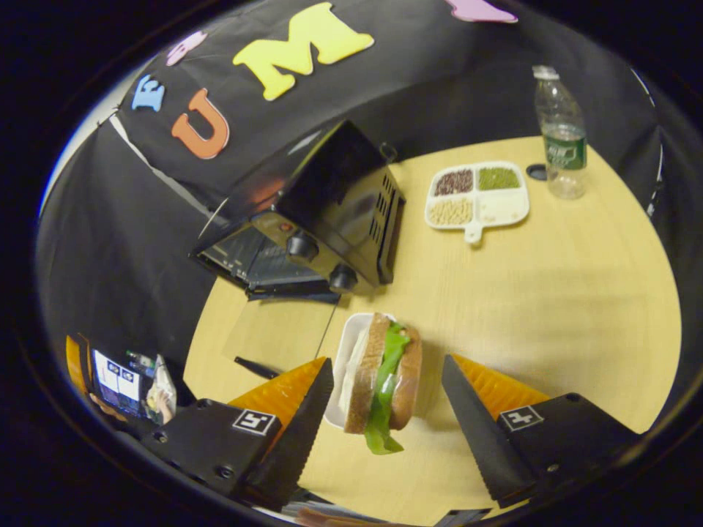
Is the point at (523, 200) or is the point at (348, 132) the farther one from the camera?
the point at (348, 132)
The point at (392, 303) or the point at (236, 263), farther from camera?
the point at (236, 263)
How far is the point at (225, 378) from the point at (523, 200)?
691 mm
